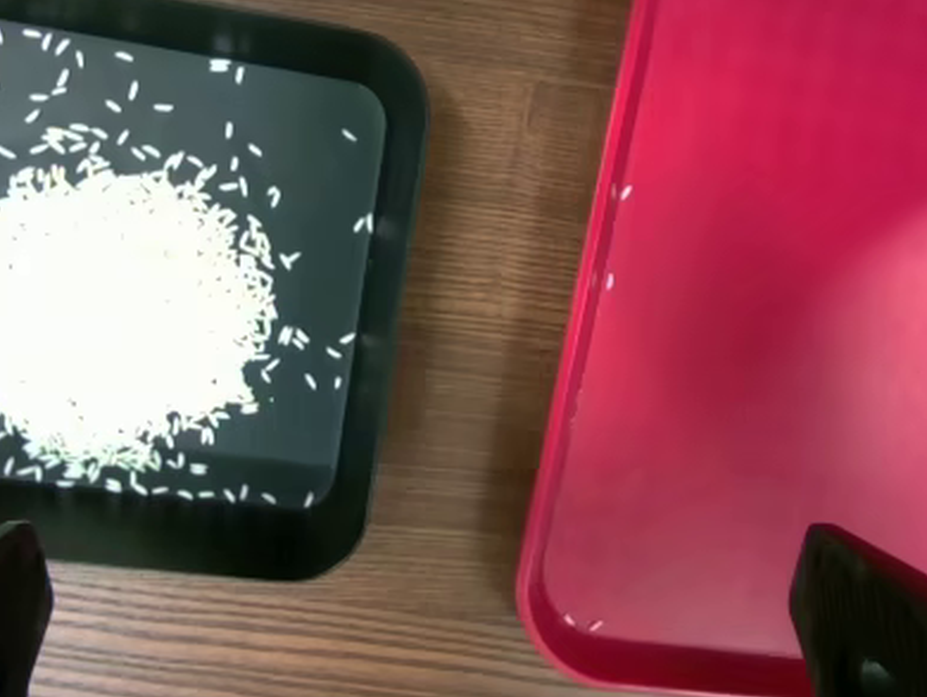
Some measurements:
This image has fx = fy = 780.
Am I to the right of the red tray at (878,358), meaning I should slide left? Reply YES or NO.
NO
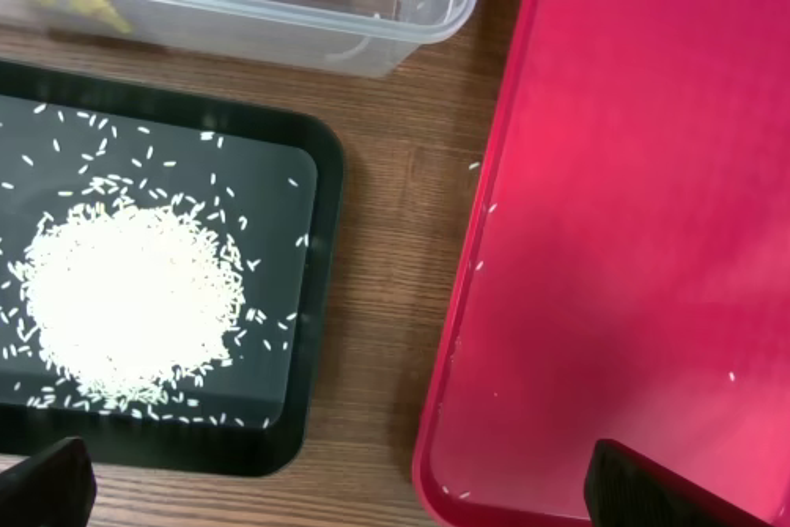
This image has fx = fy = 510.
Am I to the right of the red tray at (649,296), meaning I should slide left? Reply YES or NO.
NO
